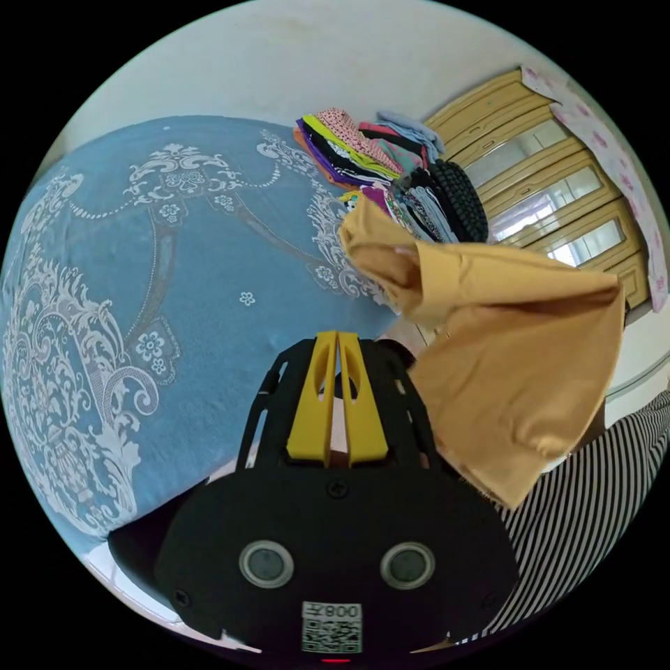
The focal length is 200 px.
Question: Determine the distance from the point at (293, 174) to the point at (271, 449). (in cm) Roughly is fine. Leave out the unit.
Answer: 70

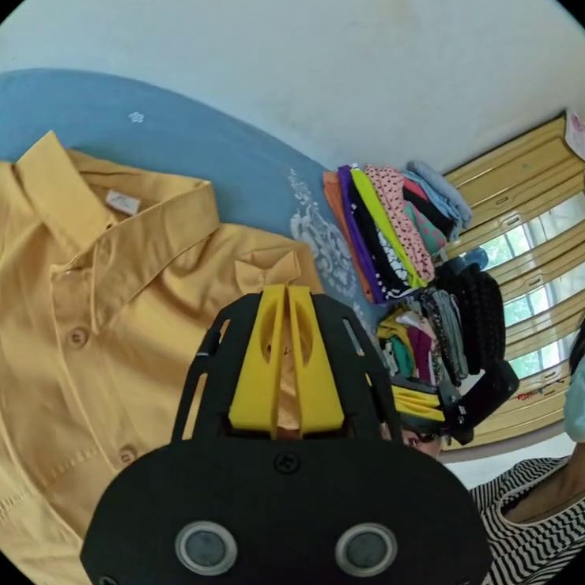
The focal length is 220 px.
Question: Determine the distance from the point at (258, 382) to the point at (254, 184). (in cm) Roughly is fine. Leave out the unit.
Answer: 40

